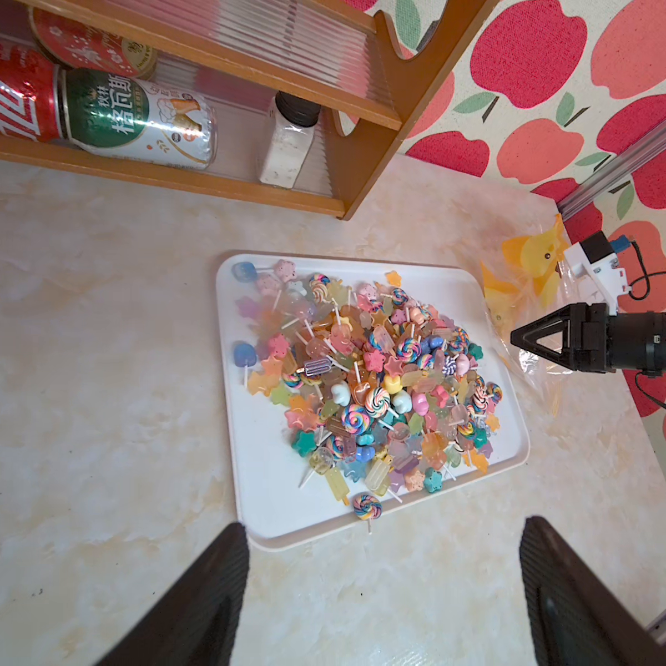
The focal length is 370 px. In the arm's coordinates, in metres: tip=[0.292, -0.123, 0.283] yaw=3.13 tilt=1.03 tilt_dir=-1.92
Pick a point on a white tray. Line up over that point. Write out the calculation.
White tray: at (257, 496)
Spot straight below the gripper: (217, 533)
Error right in the picture ≈ 0.028 m
Error up in the picture ≈ 0.027 m
Picture right, in the arm's axes = (cos(yaw), sin(yaw)) = (cos(3.13), sin(3.13)) = (-1.000, 0.012)
Picture up, in the arm's axes = (-sin(yaw), cos(yaw)) = (-0.012, -1.000)
Move = error right × picture right + error up × picture up = 0.028 × (-1.000, 0.012) + 0.027 × (-0.012, -1.000) = (-0.028, -0.027) m
New position = tip + move = (0.292, -0.123) + (-0.028, -0.027) = (0.264, -0.150) m
Distance to move = √((-0.028)² + (-0.027)²) = 0.039 m
Lined up already (within 0.02 m)? 0.039 ≥ 0.02, so no
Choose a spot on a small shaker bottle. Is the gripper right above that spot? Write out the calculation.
Small shaker bottle: at (285, 144)
Spot straight below the gripper: (217, 533)
Error right in the picture ≈ -0.009 m, after correcting for the viewing angle (in raw pixels, the point is right of the landing spot)
Error up in the picture ≈ 0.333 m
Picture right, in the arm's axes = (cos(yaw), sin(yaw)) = (cos(3.13), sin(3.13)) = (-1.000, 0.012)
Picture up, in the arm's axes = (-sin(yaw), cos(yaw)) = (-0.012, -1.000)
Move = error right × picture right + error up × picture up = -0.009 × (-1.000, 0.012) + 0.333 × (-0.012, -1.000) = (0.005, -0.333) m
New position = tip + move = (0.292, -0.123) + (0.005, -0.333) = (0.297, -0.456) m
Distance to move = √(0.005² + (-0.333)²) = 0.333 m
Lined up (within 0.02 m)? 0.333 ≥ 0.02, so no
